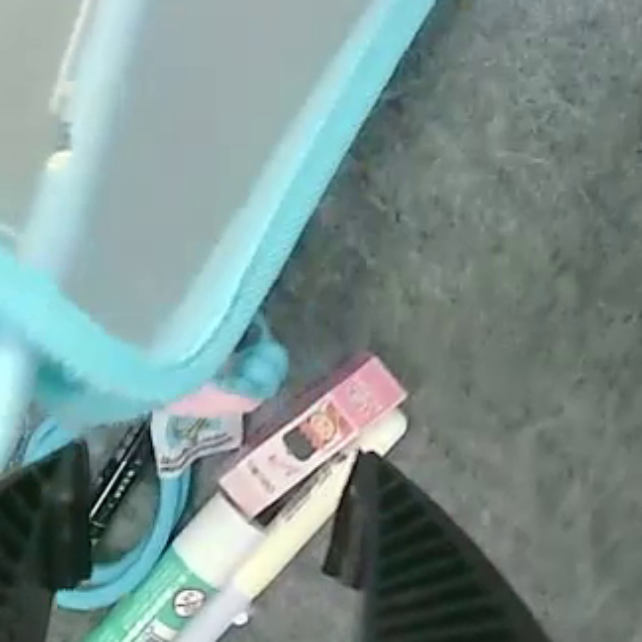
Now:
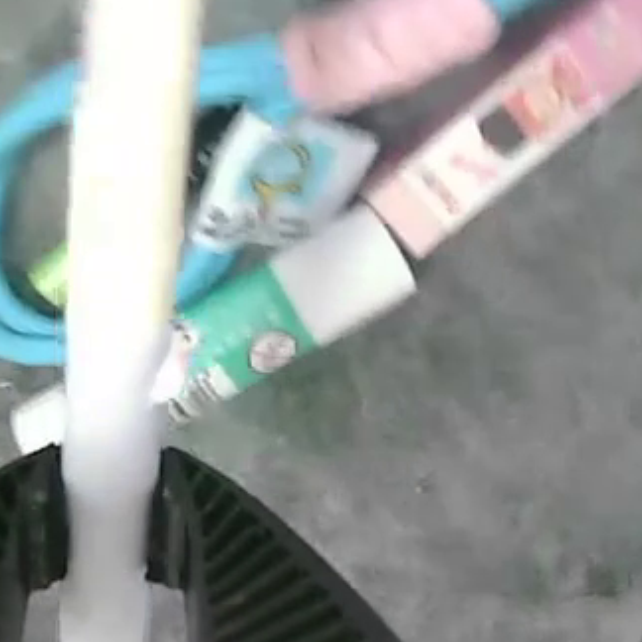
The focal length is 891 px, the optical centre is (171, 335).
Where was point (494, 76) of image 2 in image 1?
[289, 401]
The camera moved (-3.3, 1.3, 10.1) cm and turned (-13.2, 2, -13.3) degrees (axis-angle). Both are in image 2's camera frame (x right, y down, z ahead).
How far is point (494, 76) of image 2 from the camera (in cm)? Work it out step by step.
Match in image 1: (289, 401)
Lens distortion: small
Without the rotation = (289, 401) rotated by (13.2, -2, 13.3) degrees = (264, 218)
Shift in x = 264 - 494 = -230 px
Pixels from centre = 264 - 171 = 93 px
Depth = (focal length * move right - pixels from centre * move ahead) / shift = (891 * (-3.3) - 93 * 10.1) / (-230) = (-2940.3 - 939.3) / (-230) = -3879.6 / (-230) = 16.9 cm
